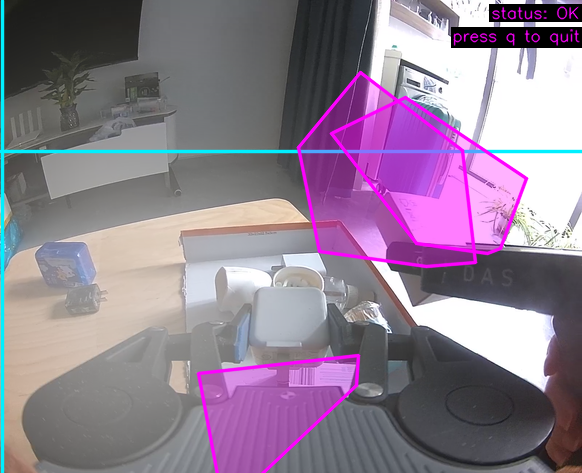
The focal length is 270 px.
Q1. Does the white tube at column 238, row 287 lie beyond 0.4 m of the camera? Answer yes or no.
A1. no

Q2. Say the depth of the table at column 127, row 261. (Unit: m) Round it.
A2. roughly 0.34 m

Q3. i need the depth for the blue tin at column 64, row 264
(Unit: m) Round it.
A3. roughly 0.26 m

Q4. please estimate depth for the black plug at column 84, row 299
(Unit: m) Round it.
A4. roughly 0.25 m

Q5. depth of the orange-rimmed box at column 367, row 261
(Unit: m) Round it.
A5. roughly 0.33 m

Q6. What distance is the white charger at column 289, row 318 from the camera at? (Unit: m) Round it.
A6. roughly 0.12 m

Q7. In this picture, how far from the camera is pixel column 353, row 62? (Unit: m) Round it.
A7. roughly 0.96 m

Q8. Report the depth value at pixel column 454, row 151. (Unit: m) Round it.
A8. roughly 1.14 m

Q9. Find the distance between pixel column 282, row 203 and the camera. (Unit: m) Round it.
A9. roughly 0.52 m

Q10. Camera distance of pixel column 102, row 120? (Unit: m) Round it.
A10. roughly 0.94 m

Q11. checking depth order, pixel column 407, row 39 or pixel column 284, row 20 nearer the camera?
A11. pixel column 284, row 20

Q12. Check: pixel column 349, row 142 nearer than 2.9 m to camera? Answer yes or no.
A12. yes

